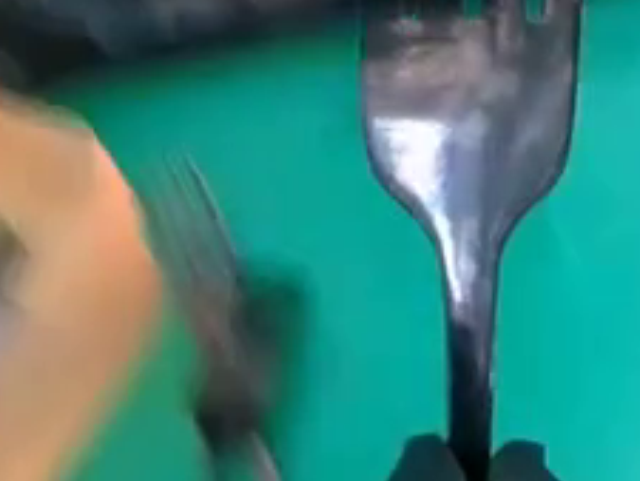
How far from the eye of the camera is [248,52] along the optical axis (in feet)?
1.254

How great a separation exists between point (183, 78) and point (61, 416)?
15.8cm

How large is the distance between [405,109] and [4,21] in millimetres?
278

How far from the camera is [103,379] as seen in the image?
0.293 m

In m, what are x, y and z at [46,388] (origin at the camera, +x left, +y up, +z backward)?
(0.079, -0.043, -0.272)

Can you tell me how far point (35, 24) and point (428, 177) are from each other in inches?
11.08

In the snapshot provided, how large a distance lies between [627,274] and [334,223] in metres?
0.101

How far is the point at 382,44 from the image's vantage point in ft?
0.350

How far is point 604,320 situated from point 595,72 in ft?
0.334

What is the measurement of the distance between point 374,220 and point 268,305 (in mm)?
48

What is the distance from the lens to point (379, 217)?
0.323 meters

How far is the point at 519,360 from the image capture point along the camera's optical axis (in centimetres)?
28.1

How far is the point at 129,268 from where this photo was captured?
27.8 centimetres

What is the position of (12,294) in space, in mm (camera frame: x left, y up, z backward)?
(111, -20, -342)

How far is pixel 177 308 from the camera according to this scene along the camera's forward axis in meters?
0.314

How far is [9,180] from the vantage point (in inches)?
13.23

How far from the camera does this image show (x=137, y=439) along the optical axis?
29.7 cm

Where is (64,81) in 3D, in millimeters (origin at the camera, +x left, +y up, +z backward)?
(101, 62, -380)
